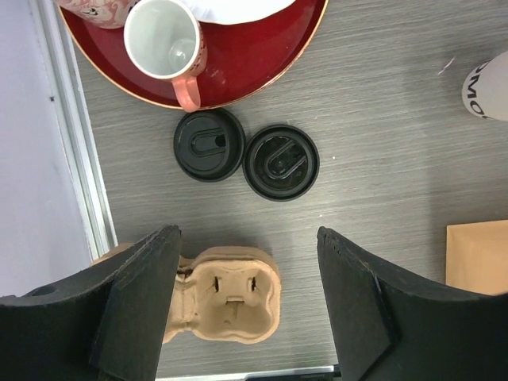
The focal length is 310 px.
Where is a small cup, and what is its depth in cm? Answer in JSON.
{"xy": [163, 35], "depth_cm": 30.8}
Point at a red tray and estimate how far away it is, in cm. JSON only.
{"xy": [251, 53], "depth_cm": 35.3}
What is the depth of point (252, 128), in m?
0.37
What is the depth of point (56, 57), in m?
0.40
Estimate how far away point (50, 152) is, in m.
0.41
